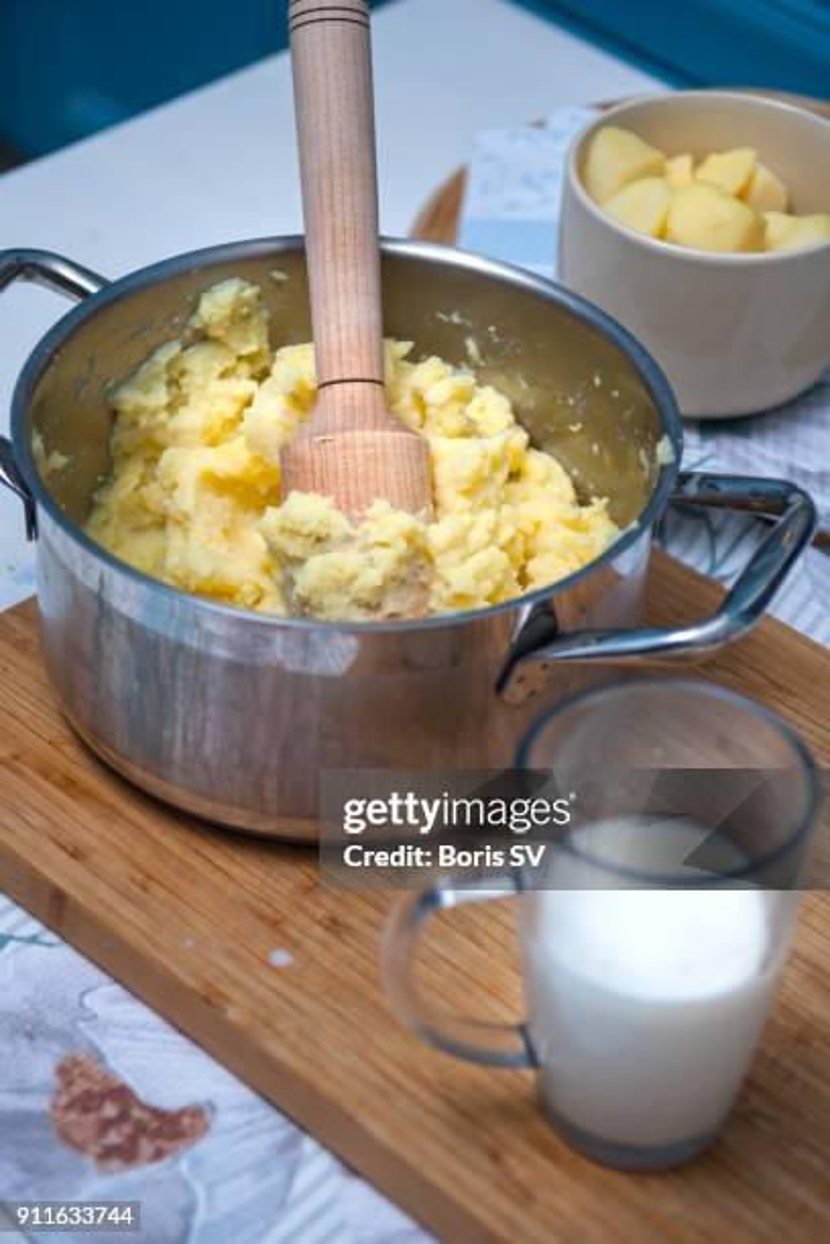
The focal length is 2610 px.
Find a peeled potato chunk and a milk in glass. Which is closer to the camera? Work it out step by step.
Peeled potato chunk: pixel (713, 220), depth: about 87.3 cm
Milk in glass: pixel (645, 999), depth: about 62.2 cm
Comparison: 62.2 < 87.3
Closer to the camera: milk in glass
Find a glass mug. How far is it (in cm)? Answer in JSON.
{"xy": [643, 919], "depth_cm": 62.7}
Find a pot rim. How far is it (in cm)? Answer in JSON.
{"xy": [389, 246], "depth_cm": 82.4}
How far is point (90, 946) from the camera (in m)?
0.722
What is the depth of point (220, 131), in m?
1.089
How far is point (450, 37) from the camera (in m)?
1.159
